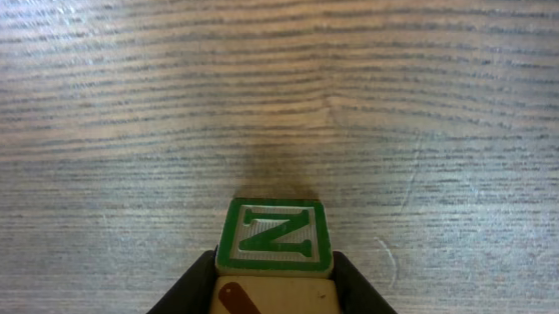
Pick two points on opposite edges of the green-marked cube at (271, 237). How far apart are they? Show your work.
True span ~ 2.9 cm
Endpoints: (221, 236), (328, 239)
Span in the image = sqrt((328 - 221)**2 + (239 - 236)**2) = 107 px
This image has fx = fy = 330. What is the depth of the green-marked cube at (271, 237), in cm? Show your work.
Depth = focal length * true span / span in the image = 330 * 2.9 / 107 = 8.9 cm
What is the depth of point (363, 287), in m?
0.070
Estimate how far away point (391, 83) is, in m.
0.088
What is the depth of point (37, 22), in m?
0.084
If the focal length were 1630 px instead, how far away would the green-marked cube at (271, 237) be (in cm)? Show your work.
Depth = focal length * true span / span in the image = 1630 * 2.9 / 107 = 44.2 cm
